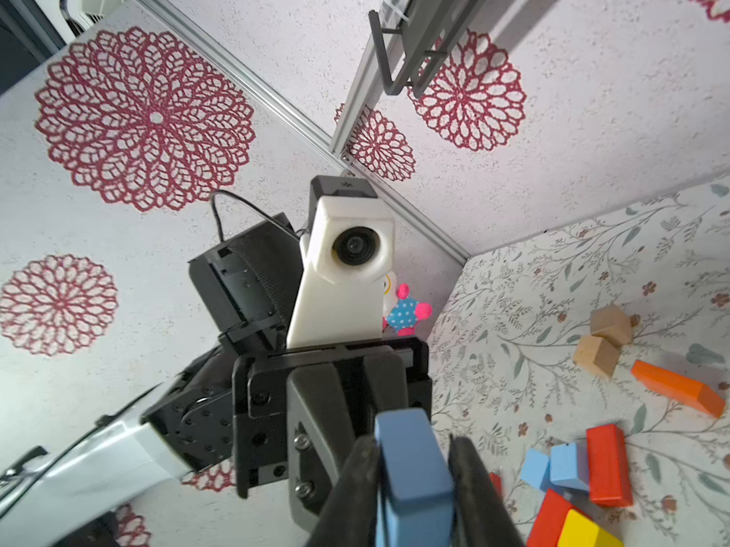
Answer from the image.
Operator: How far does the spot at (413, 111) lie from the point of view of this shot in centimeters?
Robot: 61.6
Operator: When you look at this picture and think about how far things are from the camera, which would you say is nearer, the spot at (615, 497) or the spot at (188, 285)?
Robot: spot at (615, 497)
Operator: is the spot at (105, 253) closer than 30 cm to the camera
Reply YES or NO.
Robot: NO
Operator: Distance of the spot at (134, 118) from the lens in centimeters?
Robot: 78.0
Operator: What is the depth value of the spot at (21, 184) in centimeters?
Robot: 72.5
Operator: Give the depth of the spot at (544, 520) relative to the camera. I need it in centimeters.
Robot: 29.6
